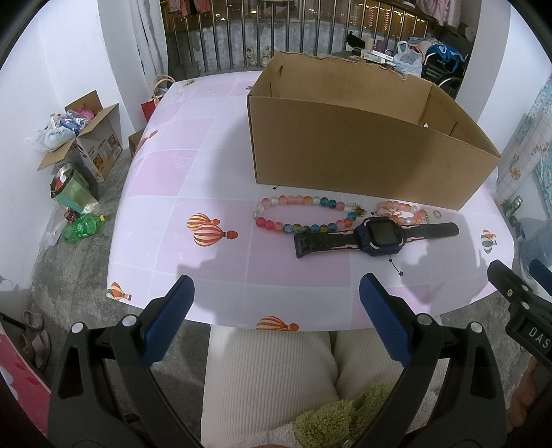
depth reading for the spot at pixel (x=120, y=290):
182 millimeters
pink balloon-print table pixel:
(x=173, y=179)
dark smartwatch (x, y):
(x=378, y=236)
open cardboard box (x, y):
(x=362, y=152)
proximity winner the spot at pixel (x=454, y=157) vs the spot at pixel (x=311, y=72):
the spot at pixel (x=454, y=157)
